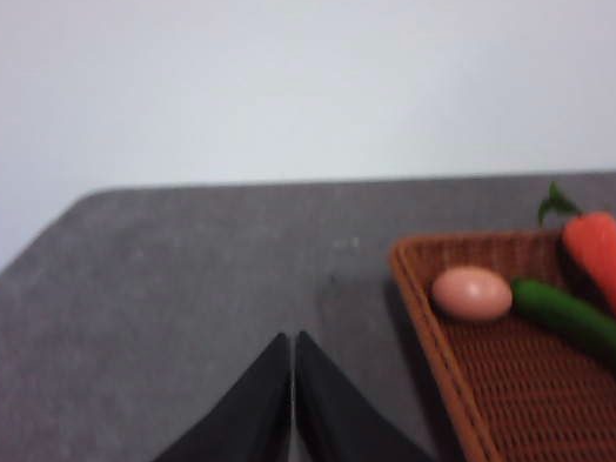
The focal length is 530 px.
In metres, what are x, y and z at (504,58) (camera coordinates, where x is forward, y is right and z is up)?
(0.697, 0.255, 0.224)

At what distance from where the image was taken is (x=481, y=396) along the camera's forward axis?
0.352 metres

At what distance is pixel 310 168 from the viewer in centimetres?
75.3

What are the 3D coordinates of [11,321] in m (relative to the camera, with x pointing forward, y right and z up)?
(0.466, -0.260, -0.079)

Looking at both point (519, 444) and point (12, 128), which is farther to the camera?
point (12, 128)

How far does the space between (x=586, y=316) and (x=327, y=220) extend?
0.323 metres

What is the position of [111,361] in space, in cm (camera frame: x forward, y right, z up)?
(41.4, -15.3, -10.1)

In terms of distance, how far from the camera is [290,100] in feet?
2.322

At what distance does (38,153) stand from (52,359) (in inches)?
15.69

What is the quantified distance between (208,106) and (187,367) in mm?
405

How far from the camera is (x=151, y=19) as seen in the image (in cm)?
65.2

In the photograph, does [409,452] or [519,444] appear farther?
[519,444]

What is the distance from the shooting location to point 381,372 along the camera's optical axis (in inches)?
15.54

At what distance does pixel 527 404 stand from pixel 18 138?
679mm

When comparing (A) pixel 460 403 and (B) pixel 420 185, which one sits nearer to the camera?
(A) pixel 460 403

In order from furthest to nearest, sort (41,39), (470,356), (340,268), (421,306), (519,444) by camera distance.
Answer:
(41,39) → (340,268) → (470,356) → (421,306) → (519,444)

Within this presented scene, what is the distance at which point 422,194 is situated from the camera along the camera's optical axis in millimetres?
710

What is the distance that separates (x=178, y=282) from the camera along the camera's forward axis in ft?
1.702

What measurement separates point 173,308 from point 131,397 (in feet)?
0.367

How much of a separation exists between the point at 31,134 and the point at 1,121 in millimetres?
39

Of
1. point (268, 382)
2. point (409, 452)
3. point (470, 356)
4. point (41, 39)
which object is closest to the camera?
point (409, 452)

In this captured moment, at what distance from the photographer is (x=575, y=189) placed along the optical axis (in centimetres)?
70.6

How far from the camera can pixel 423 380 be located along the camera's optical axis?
38.5 centimetres
